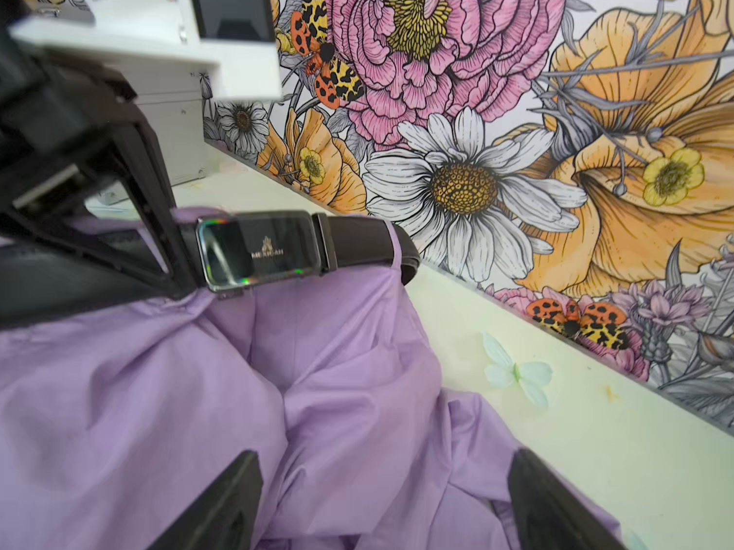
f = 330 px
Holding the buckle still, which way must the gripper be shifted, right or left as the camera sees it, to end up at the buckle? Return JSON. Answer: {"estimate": "left"}
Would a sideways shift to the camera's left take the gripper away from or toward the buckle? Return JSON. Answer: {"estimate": "toward"}
